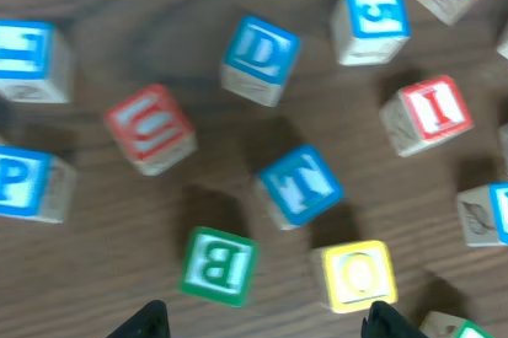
- To put the green-topped block at x=220, y=252 where the yellow-faced block at x=354, y=263 is, should it go right or left in the photo? Answer in JSON.
- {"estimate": "right"}
- In the robot's view, is the yellow-faced block at x=354, y=263 narrower than 0.019m? Answer in JSON.
- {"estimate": false}
- Can you confirm whether the green-topped block at x=220, y=252 is narrower than 0.04m? Answer in JSON.
- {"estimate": true}
